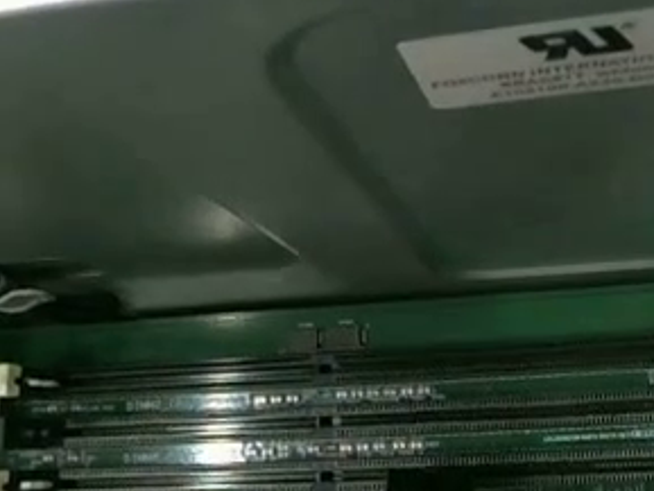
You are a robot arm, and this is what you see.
depth of the spot at pixel (x=354, y=460)
(in cm) Just the number.
17.7
What's the range from the camera to the spot at pixel (x=526, y=358) in cm? Just the number.
17.2
Between the spot at pixel (x=293, y=374) and the spot at pixel (x=467, y=164), what's closest to the camera?
spot at pixel (x=467, y=164)
